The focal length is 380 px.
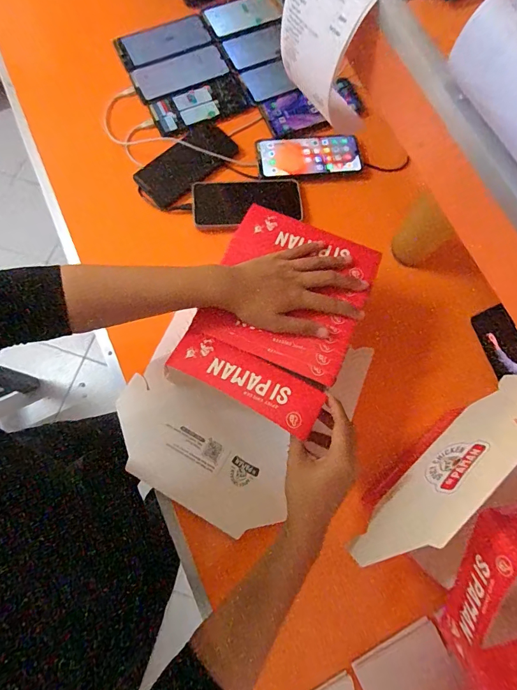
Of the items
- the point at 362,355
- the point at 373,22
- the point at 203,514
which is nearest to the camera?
the point at 373,22

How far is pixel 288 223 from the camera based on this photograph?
0.480 meters

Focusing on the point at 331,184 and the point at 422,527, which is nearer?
the point at 422,527

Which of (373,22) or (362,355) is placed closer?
(373,22)

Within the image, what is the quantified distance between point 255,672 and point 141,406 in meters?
0.311

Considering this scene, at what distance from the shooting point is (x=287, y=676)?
48.1cm

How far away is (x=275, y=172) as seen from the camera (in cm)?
60.7

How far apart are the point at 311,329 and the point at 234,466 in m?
0.214

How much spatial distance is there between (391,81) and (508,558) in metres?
0.440

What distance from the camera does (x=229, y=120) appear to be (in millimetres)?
642

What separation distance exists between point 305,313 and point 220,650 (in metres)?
0.345

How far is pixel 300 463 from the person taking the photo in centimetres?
40.7

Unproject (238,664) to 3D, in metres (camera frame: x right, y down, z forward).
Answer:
(-0.018, 0.295, 0.358)

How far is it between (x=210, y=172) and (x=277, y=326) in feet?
1.098

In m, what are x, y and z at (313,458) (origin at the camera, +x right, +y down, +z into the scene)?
(0.059, 0.120, 0.405)

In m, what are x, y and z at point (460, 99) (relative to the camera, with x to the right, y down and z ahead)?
(0.135, -0.163, 0.246)

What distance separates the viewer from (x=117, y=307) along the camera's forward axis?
39.8 cm

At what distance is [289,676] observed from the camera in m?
0.480

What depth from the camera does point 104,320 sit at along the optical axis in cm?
40.2

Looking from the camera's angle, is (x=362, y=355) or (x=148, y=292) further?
(x=362, y=355)

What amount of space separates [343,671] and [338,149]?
72.9 centimetres

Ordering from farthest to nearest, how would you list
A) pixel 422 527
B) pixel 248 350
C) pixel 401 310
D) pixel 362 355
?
pixel 401 310 → pixel 362 355 → pixel 248 350 → pixel 422 527

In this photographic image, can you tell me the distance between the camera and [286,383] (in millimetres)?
422
